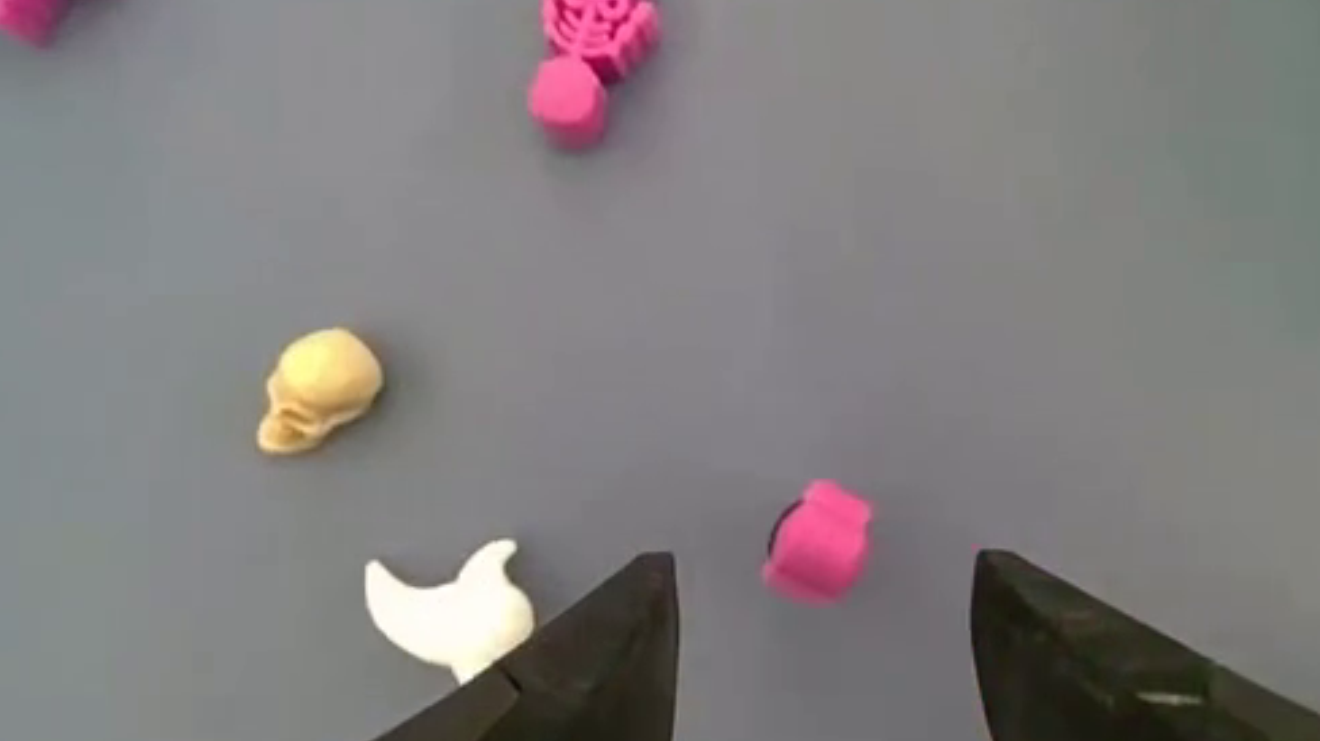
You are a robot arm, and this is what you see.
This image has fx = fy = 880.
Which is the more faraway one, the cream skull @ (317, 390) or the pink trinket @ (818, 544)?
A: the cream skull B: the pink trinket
A

